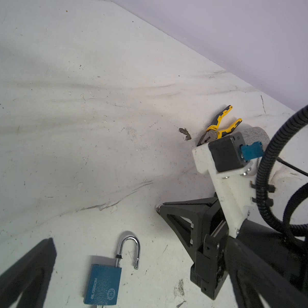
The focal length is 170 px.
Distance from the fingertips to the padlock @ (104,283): 14.5 cm.
